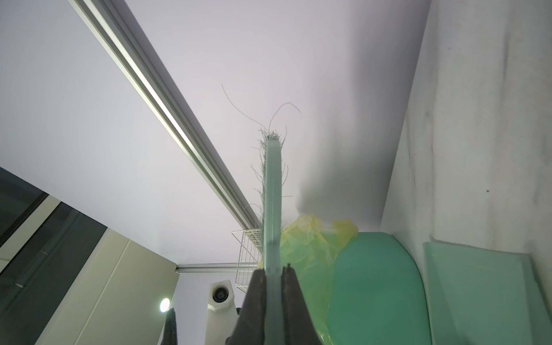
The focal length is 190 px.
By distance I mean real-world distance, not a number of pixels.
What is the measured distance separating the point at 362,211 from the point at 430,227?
10.61 inches

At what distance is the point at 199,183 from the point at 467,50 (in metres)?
0.503

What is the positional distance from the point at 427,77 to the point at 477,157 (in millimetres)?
105

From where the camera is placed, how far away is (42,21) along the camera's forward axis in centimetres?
26.4

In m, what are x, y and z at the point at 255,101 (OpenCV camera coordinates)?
(-0.029, -0.105, 0.332)

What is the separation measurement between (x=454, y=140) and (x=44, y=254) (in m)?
2.400

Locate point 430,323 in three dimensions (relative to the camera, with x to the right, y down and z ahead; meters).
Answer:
(0.248, 0.230, 0.303)

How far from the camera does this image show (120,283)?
5.696 feet

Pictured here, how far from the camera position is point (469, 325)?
0.214m

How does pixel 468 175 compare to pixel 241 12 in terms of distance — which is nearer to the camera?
pixel 468 175

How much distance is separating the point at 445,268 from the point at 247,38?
374 mm

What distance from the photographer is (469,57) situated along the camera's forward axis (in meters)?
0.165

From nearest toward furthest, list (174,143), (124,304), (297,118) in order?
(297,118)
(174,143)
(124,304)

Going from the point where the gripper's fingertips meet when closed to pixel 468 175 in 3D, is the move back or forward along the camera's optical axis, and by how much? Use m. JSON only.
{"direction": "forward", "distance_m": 0.092}

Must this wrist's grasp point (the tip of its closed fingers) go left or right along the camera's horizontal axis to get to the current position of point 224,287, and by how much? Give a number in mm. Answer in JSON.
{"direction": "left", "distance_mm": 69}

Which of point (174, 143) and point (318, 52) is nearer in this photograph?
point (318, 52)

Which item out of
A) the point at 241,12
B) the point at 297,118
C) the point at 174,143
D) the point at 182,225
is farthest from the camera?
the point at 182,225

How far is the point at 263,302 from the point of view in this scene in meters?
0.073

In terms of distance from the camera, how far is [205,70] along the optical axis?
0.301 m

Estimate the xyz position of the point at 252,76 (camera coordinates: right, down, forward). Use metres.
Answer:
(-0.030, -0.132, 0.302)

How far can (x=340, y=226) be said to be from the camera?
0.441 meters

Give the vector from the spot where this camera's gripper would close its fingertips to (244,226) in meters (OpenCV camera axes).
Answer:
(-0.085, 0.122, 0.507)

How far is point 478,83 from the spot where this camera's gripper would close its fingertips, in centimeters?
21.7

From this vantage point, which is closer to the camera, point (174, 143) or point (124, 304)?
point (174, 143)

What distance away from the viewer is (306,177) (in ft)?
1.508

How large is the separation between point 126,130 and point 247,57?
29.1cm

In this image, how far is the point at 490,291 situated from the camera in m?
0.177
